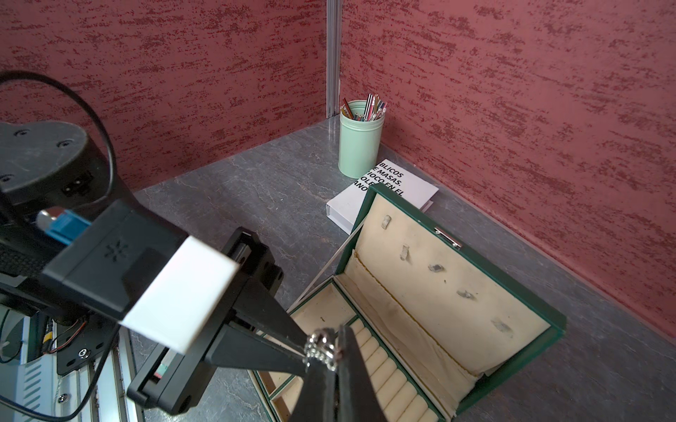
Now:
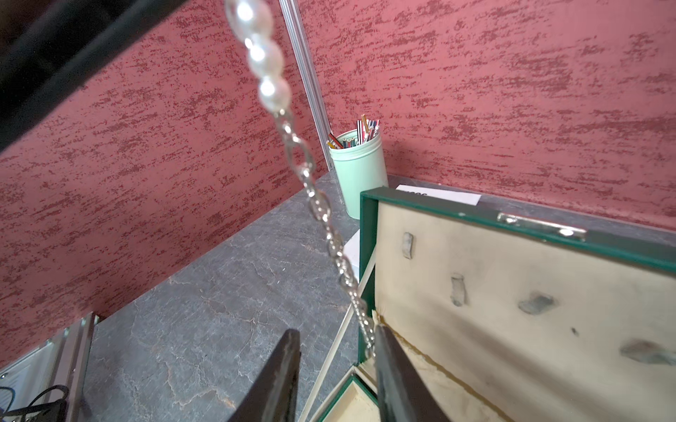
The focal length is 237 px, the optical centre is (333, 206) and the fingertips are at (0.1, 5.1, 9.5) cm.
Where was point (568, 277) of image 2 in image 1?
[451, 261]
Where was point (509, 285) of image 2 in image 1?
[428, 257]
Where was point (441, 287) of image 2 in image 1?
[396, 248]
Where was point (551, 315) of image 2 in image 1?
[439, 273]
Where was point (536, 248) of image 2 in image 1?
[443, 245]
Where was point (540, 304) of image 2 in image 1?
[436, 268]
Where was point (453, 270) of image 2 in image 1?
[405, 242]
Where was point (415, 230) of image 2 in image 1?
[393, 215]
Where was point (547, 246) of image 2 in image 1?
[448, 246]
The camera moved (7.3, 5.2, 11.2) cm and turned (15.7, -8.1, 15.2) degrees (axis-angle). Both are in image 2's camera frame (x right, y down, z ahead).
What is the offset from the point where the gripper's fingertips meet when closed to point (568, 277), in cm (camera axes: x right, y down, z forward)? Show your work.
Same point in image 1: (451, 261)
Lens distortion: small, but non-square pixels can throw off triangulation
Depth by eye ≈ 12.0 cm
Right of the camera ≈ 11.9 cm
Down from the camera ≈ 3.4 cm
Offset = (right, down, depth) - fingertips = (11.9, 3.4, 12.0) - (0.1, 5.1, 9.5) = (11.8, -1.7, 2.5) cm
Between the fingers? no
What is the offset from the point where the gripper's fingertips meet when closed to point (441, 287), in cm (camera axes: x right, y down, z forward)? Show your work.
Same point in image 1: (396, 248)
Lens distortion: small
Without the rotation = (396, 248) rotated by (-15.7, 8.1, -15.2) degrees = (460, 298)
Parallax in x = 460 - 441 = 19 px
Pixels from centre = 460 - 333 = 127 px
Depth = (focal length · move right - pixels from centre · move ahead) / parallax = (237 · 7.3 - 127 · 11.2) / 19 = (1730.1 - 1422.4) / 19 = 307.7 / 19 = 16.2 cm
Right of the camera ≈ 7.5 cm
Down from the camera ≈ 5.2 cm
Offset = (right, down, depth) - fingertips = (7.5, 5.2, 16.2) - (0.1, 5.1, 9.5) = (7.4, 0.1, 6.7) cm
Between the fingers? no
